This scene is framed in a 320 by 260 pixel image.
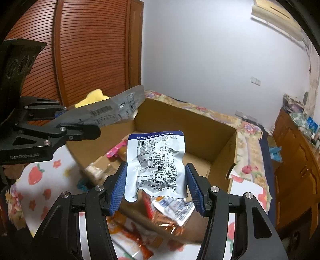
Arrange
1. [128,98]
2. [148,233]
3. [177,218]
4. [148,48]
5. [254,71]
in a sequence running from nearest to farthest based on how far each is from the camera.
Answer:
[128,98], [148,233], [177,218], [254,71], [148,48]

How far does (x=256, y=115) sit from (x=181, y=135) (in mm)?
1998

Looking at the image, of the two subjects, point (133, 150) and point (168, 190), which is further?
point (133, 150)

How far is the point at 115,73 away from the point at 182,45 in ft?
3.78

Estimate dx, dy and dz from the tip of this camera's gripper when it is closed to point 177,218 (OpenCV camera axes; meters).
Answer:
(0.036, 0.120, 0.055)

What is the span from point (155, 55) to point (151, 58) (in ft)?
0.33

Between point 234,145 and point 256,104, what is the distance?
1823 millimetres

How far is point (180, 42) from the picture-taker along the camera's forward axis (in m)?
1.43

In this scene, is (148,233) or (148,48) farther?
(148,48)

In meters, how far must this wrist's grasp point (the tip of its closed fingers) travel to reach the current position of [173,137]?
0.04

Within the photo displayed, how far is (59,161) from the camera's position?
274mm

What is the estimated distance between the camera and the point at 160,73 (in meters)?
1.87

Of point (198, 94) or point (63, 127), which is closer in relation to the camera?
point (63, 127)

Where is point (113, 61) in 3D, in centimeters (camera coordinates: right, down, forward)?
(-37.5, -61.1, 88.5)

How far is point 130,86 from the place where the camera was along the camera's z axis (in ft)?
3.96

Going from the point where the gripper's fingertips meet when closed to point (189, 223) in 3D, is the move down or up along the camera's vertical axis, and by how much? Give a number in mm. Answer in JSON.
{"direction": "down", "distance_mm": 124}

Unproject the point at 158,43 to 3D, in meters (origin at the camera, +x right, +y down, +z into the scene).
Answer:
(0.018, -1.411, 1.578)

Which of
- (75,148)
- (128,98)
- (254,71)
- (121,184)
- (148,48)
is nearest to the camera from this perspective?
(121,184)

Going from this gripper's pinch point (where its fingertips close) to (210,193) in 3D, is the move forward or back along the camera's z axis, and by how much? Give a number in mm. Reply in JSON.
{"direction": "back", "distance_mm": 59}

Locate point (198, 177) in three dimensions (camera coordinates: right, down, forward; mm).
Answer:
(34, 36, 90)

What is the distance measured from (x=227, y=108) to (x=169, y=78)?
3.428 feet

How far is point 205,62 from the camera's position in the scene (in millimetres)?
1440

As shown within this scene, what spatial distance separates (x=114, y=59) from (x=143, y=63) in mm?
1160

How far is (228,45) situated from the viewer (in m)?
1.13

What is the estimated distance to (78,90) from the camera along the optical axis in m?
0.72

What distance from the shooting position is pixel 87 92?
796 millimetres

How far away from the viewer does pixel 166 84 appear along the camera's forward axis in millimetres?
1945
